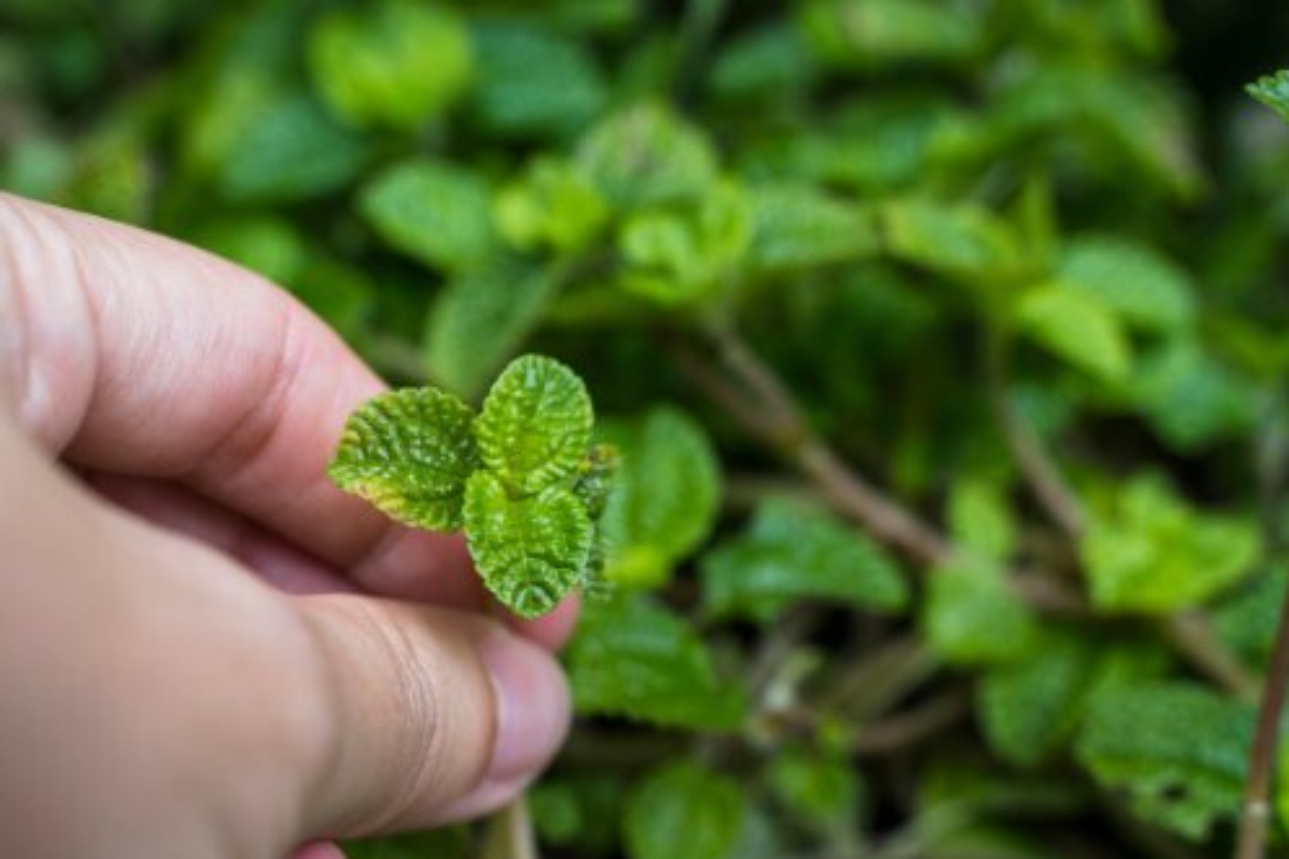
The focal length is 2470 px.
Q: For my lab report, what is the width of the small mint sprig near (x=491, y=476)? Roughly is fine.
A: About 3 centimeters across.
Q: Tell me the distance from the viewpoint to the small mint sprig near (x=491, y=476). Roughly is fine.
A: Estimated at 29 centimeters.
